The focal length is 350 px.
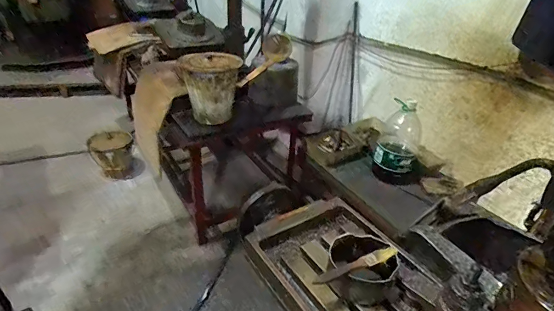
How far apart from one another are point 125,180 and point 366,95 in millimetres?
1545

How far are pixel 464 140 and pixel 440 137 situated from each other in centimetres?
12.1

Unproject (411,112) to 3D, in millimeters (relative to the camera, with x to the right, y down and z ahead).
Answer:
(560, -178, 1450)

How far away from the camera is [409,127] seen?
4.843 ft

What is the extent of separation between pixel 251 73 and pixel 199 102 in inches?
11.41

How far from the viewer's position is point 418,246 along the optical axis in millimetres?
693

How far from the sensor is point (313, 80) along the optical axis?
2.27 meters

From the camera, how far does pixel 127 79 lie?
2071mm

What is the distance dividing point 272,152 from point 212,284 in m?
0.98

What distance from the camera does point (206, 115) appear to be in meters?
1.45

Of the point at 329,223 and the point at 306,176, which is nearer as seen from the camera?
the point at 329,223

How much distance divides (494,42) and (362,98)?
77.9 centimetres

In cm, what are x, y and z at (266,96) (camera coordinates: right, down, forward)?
(-5.4, -29.5, 174.6)

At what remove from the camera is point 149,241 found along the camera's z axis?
1.68 m

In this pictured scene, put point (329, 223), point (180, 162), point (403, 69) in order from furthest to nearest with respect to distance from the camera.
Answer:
point (180, 162)
point (403, 69)
point (329, 223)

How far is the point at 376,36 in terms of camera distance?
2044 mm

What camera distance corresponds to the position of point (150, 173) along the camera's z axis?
2100mm

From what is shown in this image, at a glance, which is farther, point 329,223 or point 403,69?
point 403,69

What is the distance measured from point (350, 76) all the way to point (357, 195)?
83.9 cm

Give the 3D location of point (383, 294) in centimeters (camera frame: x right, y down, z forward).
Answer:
(17.2, 22.4, 56.2)

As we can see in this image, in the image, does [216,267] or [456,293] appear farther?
[216,267]

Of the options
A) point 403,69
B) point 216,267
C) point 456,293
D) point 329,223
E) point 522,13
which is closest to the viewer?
point 456,293

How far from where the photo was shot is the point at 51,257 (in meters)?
1.61
